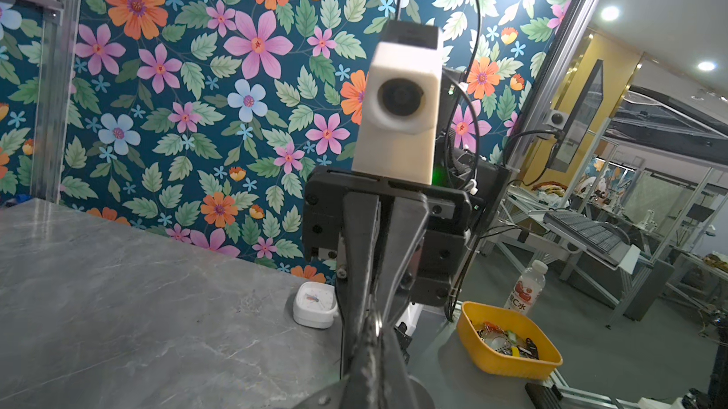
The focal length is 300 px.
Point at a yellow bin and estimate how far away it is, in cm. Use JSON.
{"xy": [505, 366], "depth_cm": 66.5}
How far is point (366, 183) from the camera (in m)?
0.190
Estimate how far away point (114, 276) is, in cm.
55.0
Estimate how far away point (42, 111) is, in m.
0.634
